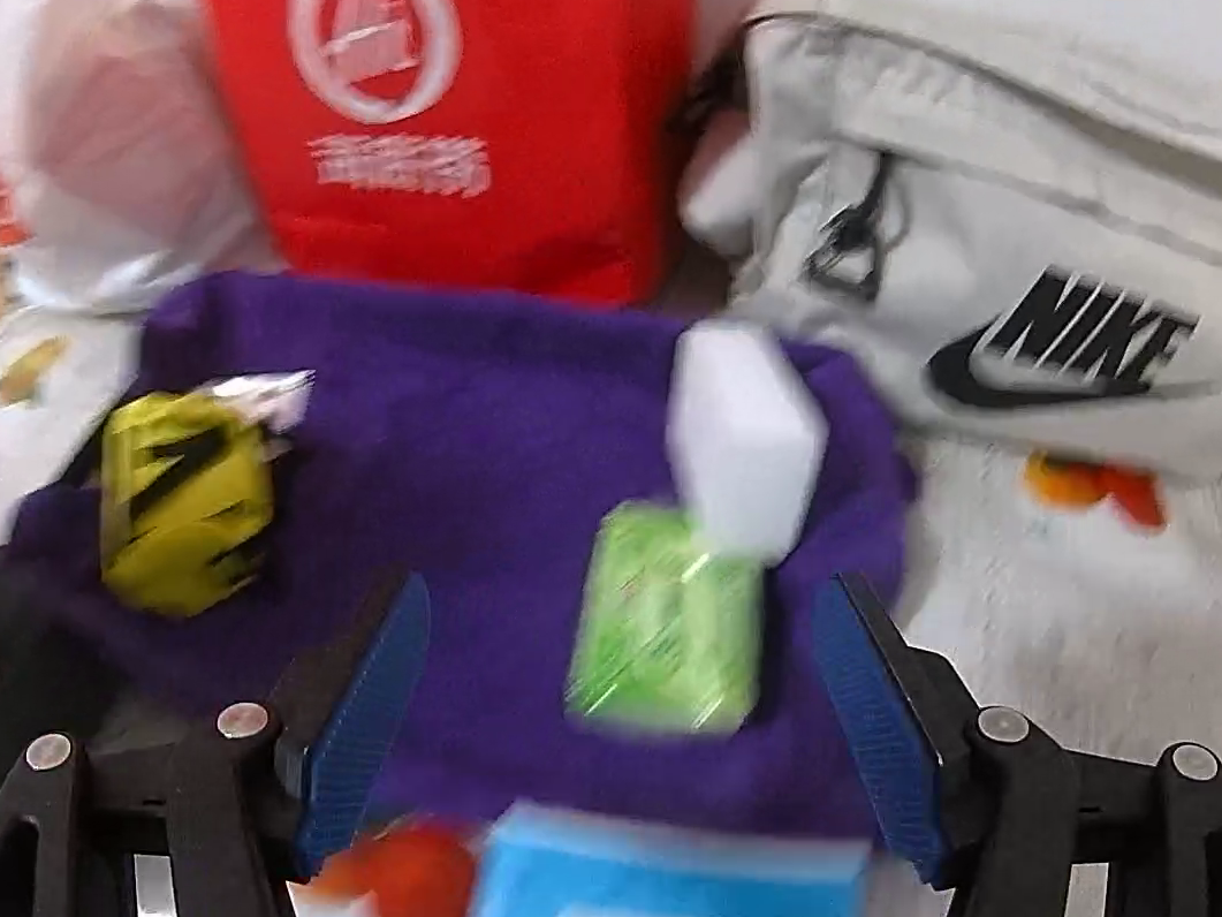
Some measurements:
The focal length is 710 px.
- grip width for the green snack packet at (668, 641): 57 mm
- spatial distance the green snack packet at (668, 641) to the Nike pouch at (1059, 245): 205 mm
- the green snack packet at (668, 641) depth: 209 mm
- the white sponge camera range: 214 mm
